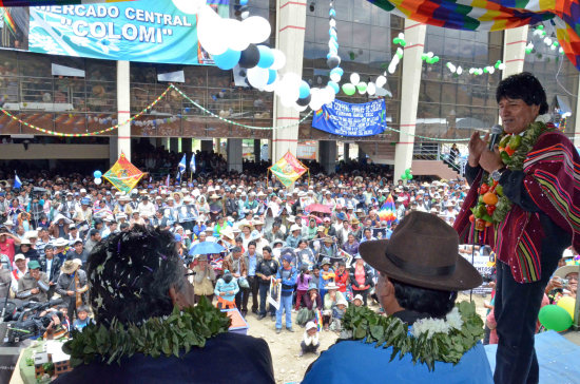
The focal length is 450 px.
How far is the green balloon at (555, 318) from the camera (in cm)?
404.3
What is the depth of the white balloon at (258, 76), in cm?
589.1
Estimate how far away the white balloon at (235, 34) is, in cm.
494.5
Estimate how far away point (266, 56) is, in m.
5.56
